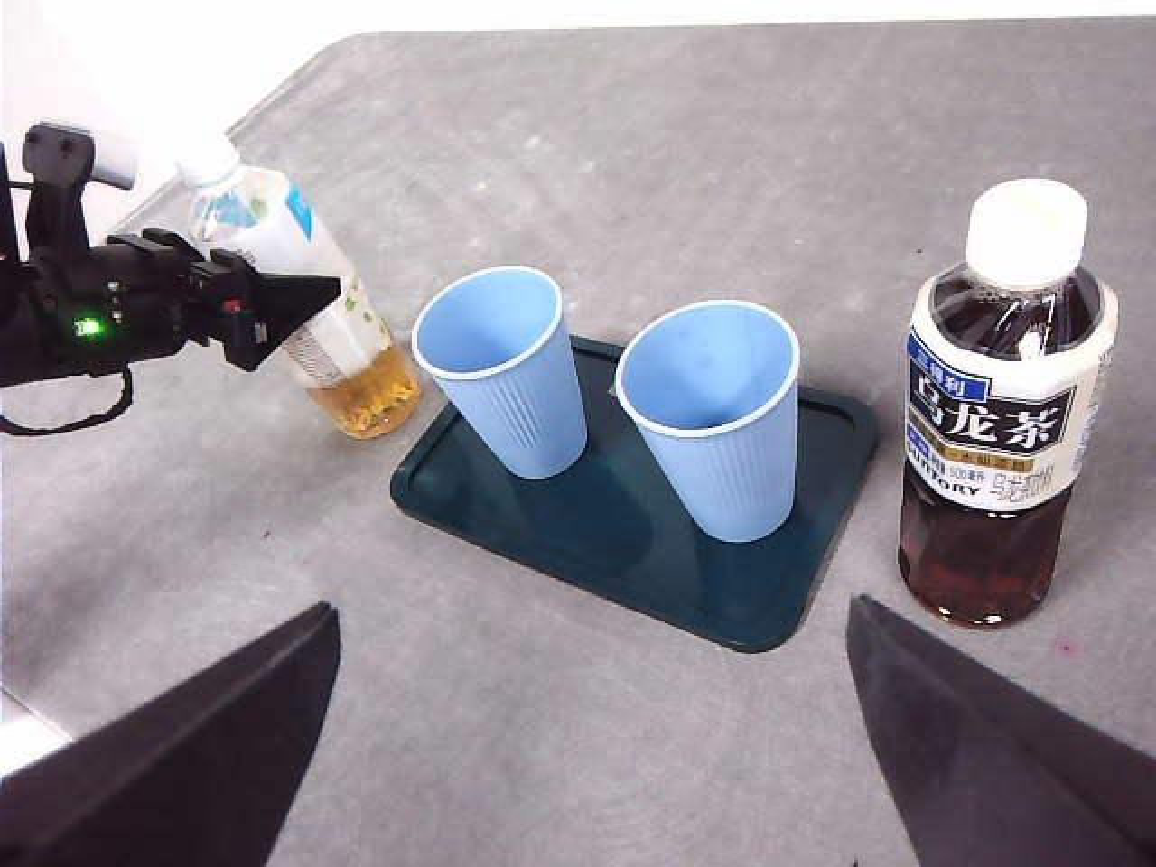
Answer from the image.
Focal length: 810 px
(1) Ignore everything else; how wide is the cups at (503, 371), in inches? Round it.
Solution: roughly 3 inches
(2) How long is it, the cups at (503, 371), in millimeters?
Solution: Approximately 119 millimeters.
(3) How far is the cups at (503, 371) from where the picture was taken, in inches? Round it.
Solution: 16 inches from the camera.
